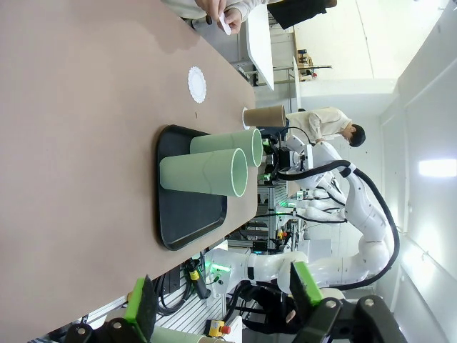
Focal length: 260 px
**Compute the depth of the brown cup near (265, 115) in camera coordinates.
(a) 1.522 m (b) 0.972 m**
b

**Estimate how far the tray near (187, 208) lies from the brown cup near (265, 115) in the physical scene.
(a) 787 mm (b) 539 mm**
b

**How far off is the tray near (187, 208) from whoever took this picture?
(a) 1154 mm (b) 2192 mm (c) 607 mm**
c

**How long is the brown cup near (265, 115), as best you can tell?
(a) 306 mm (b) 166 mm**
b

